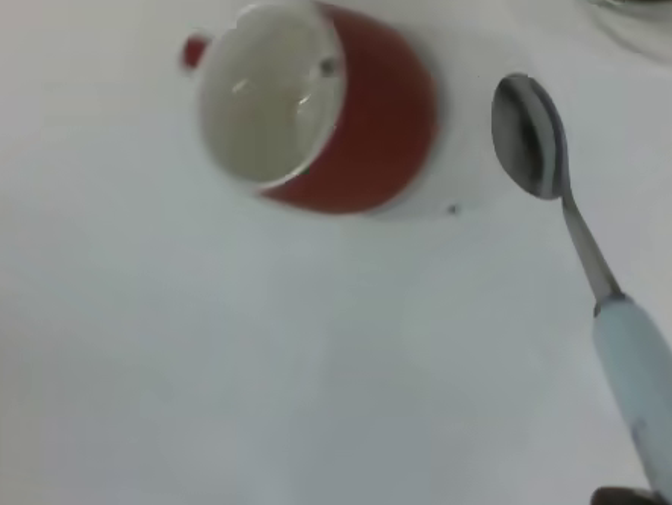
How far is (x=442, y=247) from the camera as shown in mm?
447

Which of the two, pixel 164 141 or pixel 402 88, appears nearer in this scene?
pixel 402 88

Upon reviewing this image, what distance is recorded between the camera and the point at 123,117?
0.560 m

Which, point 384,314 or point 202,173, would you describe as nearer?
point 384,314

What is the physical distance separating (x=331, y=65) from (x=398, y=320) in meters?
0.131

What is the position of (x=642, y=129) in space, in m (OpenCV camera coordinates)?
(0.131, -0.052, 0.402)

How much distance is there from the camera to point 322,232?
484mm

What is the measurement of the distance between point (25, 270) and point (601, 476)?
0.388m

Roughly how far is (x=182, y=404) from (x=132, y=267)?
0.291 feet

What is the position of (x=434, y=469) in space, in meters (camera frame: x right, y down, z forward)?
(0.048, 0.106, 0.446)

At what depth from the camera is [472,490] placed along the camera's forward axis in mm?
435

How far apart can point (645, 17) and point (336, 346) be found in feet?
0.695

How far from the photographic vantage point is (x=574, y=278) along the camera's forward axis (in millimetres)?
413

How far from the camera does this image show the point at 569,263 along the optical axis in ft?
1.361

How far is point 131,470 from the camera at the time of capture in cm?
55.4

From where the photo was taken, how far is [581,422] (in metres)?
0.409

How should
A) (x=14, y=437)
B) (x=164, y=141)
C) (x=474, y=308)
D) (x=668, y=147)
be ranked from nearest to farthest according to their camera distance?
(x=668, y=147) < (x=474, y=308) < (x=164, y=141) < (x=14, y=437)
